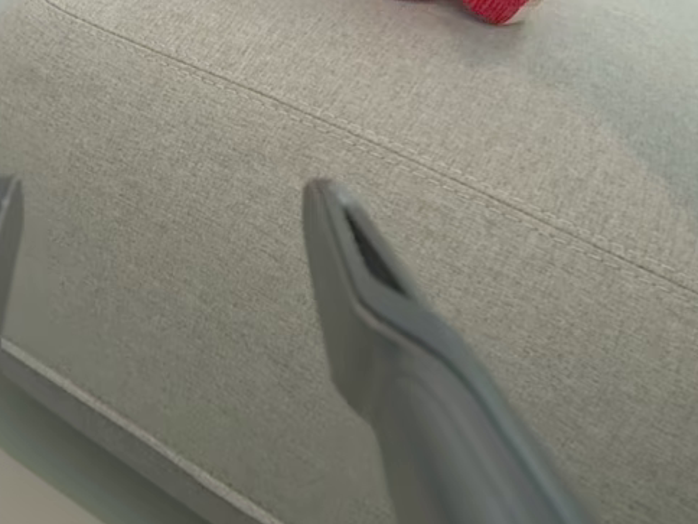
1. Could you check if the seat at (514,171) is closer to the camera than 210 mm?
nope
2. From where the camera is, is the spot at pixel (221,391) the more distant one compared to the spot at pixel (55,471)?
nope
3. What's the range from the camera to the spot at pixel (274,57)? (Unit: millimetres) Roughly is fine.
334
4. Find the real distance, not the image one, between the spot at pixel (626,162) and the seat at (514,171). (Unit: millimetres) Roughly is fine.
50
5. Tell me the distance from the viewpoint to the spot at pixel (87,324). (Unit: millimetres) Roughly is fine.
378
6. Tell me if the spot at pixel (626,162) is beyond 200 mm from the camera.
yep
7. Estimate depth: the spot at pixel (384,266). (Unit: millimetres) Roughly is fine.
98
8. Checking: how far is the spot at pixel (39,113) from my camera right now? (Unit: millimetres) Roughly is fine.
336
